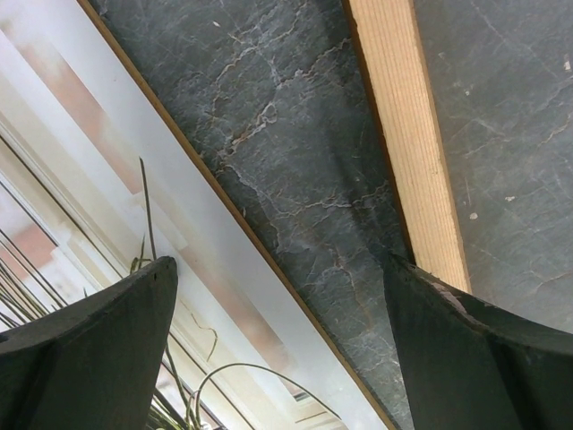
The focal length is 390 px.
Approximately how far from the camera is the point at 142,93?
0.427ft

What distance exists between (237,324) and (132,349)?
2.45 inches

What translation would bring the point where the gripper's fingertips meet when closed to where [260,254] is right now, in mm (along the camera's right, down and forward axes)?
(-7, -4, 0)

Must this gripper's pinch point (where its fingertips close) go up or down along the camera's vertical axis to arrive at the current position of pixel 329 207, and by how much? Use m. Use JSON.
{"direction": "up", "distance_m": 0.022}

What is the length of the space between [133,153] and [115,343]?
0.07 meters

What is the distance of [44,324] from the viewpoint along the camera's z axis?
0.08 m

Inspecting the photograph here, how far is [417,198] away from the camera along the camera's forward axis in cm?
12.9

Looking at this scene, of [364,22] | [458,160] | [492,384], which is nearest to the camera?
[492,384]

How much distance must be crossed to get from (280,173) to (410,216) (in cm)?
4.8

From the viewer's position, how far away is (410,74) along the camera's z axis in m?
0.12

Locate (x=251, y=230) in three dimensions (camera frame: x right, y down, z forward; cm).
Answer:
(-1.4, 0.6, 14.8)

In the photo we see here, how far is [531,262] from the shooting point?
0.15 metres

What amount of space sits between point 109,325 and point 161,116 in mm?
74

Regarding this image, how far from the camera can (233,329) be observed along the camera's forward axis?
162mm

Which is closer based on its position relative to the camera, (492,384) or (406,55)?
(492,384)

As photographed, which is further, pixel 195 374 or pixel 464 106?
pixel 195 374

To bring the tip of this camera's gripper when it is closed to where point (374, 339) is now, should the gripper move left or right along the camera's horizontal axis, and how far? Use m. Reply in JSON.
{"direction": "right", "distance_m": 0.040}

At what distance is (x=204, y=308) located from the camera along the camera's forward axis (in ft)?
0.52

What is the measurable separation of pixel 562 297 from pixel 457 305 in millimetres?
90

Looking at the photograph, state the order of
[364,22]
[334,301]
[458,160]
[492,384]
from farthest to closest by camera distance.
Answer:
[334,301], [458,160], [364,22], [492,384]

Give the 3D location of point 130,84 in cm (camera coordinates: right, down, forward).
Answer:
(-5.3, -4.4, 12.9)

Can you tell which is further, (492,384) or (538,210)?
(538,210)

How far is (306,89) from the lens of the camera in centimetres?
13.0

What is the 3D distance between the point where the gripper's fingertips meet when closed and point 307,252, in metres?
0.01

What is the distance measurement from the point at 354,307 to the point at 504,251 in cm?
6.1

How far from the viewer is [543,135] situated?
0.429ft

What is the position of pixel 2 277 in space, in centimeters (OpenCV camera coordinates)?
(-11.9, 2.6, 16.0)
